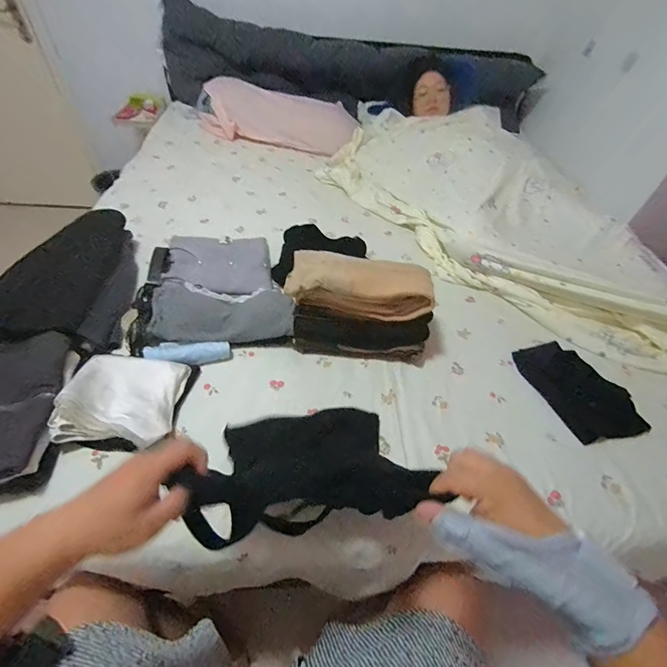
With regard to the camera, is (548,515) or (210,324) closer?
(548,515)

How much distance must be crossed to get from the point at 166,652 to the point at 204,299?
1.950 feet

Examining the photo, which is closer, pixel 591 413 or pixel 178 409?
pixel 178 409

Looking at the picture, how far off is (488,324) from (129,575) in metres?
0.876

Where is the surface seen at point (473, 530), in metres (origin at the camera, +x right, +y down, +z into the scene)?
(0.115, 0.163, 0.289)

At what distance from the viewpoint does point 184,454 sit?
326 mm

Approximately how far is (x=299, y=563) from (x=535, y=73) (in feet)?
7.101

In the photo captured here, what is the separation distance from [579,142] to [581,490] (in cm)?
156.2

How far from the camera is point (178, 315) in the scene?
74.4cm

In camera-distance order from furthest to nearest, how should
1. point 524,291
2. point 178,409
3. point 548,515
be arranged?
1. point 524,291
2. point 178,409
3. point 548,515

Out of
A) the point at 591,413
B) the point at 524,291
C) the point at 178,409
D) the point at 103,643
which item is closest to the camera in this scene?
the point at 103,643

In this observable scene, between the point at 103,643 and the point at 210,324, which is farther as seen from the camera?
the point at 210,324

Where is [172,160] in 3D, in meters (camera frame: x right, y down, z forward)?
(-0.605, -0.652, 1.320)

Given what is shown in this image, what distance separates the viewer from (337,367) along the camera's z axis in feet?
2.499

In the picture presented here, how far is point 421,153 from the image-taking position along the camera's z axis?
1.324 m

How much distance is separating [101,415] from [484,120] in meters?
1.666

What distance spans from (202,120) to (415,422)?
158.4 cm

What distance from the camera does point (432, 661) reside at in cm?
46.3

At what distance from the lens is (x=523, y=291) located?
3.015 feet

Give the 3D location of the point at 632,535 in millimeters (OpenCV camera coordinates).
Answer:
(485, 328, 568)

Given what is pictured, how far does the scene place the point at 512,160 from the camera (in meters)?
1.274

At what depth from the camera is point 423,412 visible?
703mm

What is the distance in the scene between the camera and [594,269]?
0.935 m
